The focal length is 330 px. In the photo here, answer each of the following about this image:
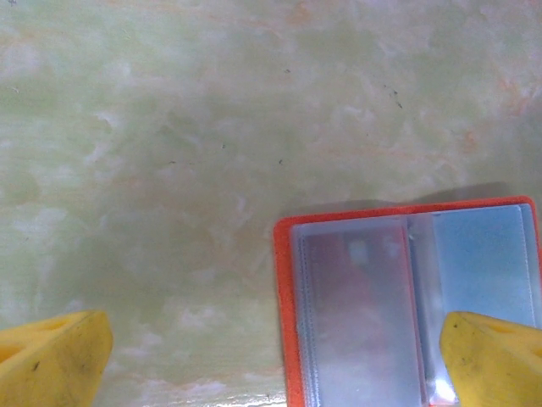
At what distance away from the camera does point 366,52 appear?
0.603 feet

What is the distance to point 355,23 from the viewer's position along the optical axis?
184mm

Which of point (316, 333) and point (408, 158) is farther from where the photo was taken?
point (408, 158)

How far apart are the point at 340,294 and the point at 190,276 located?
69 mm

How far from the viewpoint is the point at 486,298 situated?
174mm

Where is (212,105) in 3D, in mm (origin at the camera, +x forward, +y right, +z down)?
(158, -28, -46)

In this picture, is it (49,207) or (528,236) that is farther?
(528,236)

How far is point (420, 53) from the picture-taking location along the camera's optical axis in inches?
7.62

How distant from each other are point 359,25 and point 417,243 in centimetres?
12.3

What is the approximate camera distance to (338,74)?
0.18m

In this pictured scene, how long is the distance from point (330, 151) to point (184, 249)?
8.7cm

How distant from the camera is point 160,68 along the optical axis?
15.3 centimetres

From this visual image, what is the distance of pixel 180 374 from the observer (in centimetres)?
14.2

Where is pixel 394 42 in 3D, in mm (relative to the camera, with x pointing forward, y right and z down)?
(189, 71, -92)

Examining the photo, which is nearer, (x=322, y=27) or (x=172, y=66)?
(x=172, y=66)

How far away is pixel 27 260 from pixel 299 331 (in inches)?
4.67

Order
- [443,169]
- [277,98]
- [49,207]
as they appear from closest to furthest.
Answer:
[49,207]
[277,98]
[443,169]

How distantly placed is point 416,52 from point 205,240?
0.16 meters

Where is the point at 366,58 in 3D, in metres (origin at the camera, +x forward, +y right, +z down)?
(0.183, 0.053, -0.080)

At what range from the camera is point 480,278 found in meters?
0.17

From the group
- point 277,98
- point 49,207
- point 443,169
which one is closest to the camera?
point 49,207

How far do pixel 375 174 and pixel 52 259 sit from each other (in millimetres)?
155

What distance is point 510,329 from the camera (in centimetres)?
7.6
